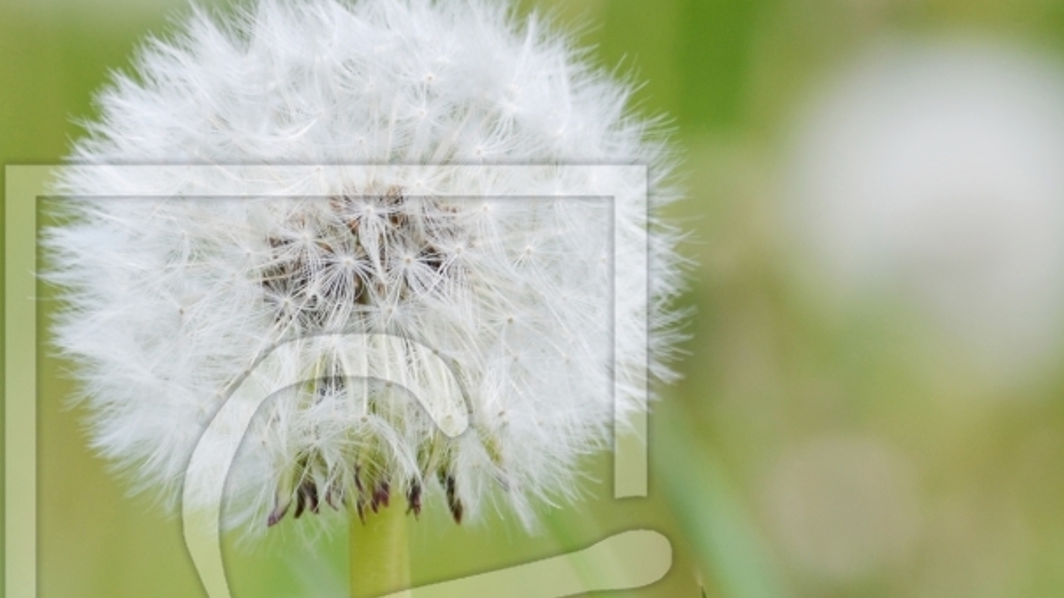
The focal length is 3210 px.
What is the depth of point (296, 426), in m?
0.23
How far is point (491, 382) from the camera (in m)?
0.23
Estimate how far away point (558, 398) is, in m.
0.24
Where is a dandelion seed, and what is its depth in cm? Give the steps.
Position in the image: (364, 248)
Edge pixels: (50, 245), (674, 254)
Apparent size = √((674 − 50)² + (254 − 245)²) = 624 px
Physical size ≈ 4.7 cm
Depth = focal length × physical size ÷ apparent size = 3210 × 4.7 ÷ 624 = 24.2 cm
